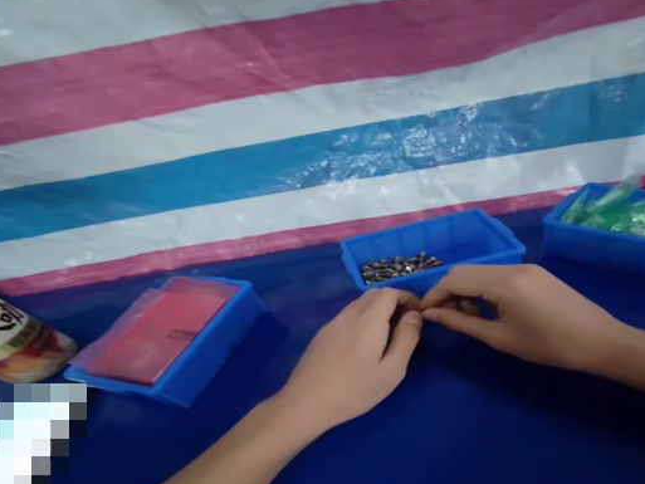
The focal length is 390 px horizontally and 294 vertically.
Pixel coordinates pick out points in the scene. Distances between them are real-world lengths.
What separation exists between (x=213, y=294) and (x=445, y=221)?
241 mm

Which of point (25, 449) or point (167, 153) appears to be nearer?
point (25, 449)

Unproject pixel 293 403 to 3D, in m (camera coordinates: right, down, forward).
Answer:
(-0.018, 0.132, 0.232)

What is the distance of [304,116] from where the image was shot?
461 mm

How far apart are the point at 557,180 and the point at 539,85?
0.417 feet

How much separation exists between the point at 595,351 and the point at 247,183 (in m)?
0.423

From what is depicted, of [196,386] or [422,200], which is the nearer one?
[196,386]

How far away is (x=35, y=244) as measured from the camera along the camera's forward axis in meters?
0.542

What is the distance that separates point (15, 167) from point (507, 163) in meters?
0.523

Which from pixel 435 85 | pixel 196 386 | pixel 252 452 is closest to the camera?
pixel 252 452

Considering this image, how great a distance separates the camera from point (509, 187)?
1.483 ft

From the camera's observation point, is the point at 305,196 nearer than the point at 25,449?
No

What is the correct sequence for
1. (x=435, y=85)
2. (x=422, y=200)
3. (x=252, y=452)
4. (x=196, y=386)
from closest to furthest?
(x=252, y=452)
(x=196, y=386)
(x=435, y=85)
(x=422, y=200)

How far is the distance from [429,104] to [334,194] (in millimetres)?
160

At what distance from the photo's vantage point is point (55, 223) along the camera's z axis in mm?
523

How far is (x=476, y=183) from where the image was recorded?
0.453 metres

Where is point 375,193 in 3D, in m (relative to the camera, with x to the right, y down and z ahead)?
(0.065, -0.073, 0.477)

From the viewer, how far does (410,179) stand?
468 mm

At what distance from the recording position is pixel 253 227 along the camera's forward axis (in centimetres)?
50.9

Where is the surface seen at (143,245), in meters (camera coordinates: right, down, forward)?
(-0.226, 0.010, 0.547)

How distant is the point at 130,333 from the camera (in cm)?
34.3

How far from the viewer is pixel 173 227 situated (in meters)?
0.531

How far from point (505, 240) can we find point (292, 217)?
253mm
